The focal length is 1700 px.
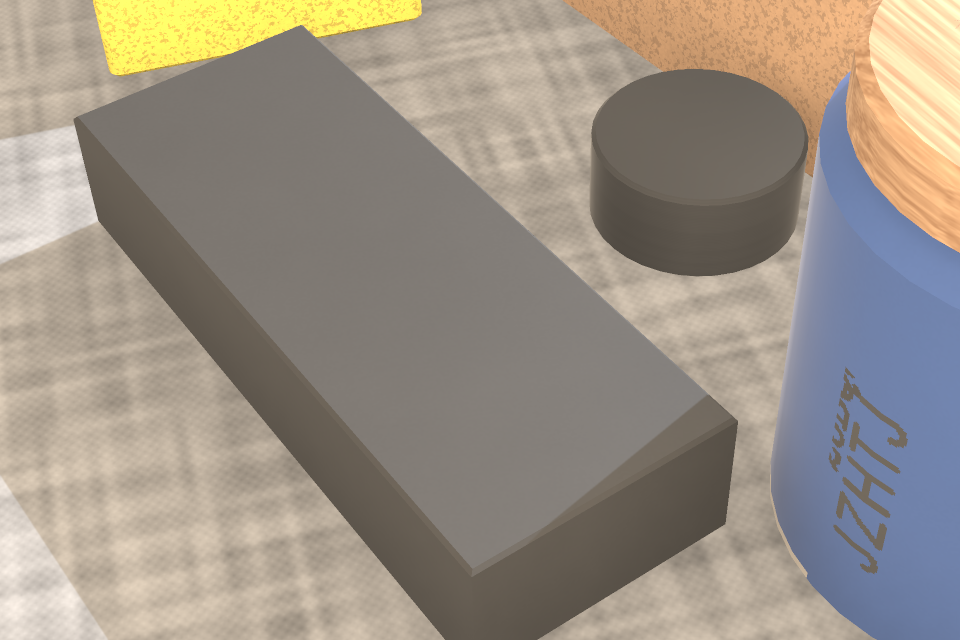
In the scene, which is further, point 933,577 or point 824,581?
point 824,581

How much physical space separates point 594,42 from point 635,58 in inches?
0.51

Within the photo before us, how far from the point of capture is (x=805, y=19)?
39.3 cm

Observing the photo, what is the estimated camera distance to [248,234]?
1.177ft

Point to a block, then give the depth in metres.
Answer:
[409, 340], 0.335 metres

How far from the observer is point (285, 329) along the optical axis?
339 mm

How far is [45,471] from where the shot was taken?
1.171ft

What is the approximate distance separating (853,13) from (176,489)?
0.596ft

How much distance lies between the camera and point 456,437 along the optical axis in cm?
31.7

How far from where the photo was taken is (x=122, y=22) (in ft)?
1.446

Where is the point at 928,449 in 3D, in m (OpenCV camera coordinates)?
(0.073, 0.021, 0.276)

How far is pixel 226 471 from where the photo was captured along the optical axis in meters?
0.356

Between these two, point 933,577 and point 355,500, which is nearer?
point 933,577

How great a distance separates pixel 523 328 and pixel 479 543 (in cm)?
5.4

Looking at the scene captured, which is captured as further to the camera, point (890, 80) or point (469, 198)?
point (469, 198)

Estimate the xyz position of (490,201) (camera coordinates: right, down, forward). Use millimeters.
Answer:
(2, -25, 364)

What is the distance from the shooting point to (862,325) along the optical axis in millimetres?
274

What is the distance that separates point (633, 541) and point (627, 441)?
2.1 cm
